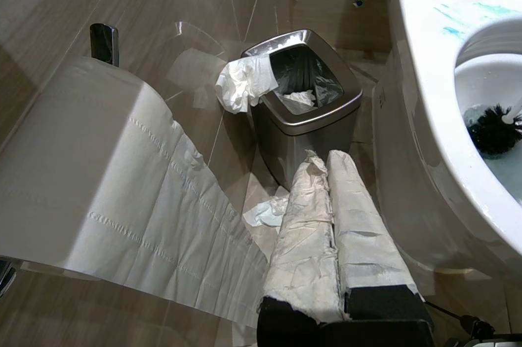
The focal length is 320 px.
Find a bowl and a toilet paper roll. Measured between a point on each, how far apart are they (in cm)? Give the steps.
Bowl: pixel (422, 98), depth ≈ 42.0 cm
Toilet paper roll: pixel (71, 162), depth ≈ 15.0 cm
Gap in the image plane ≈ 28.9 cm
Depth gap = 42.0 − 15.0 = 27.0 cm
Distance = √(gap in the image plane² + depth gap²) = √(28.9² + 27.0²) = 39.6 cm
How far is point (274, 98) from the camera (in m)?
0.59
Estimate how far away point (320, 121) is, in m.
0.56
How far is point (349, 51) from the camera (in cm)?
111.5
